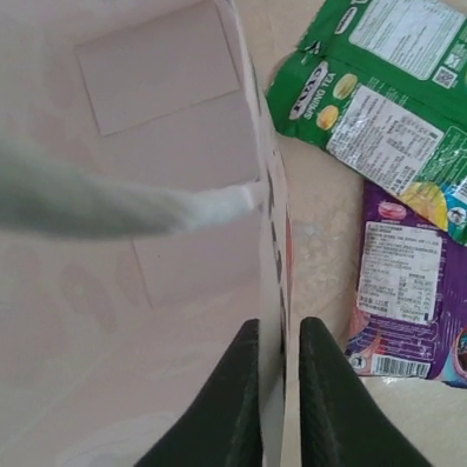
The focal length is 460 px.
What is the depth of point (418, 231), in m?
0.298
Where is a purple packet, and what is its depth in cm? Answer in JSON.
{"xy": [444, 313], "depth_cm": 28.6}
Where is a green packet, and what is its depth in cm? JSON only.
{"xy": [400, 85], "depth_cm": 28.8}
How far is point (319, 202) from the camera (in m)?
0.329
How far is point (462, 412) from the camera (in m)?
0.325
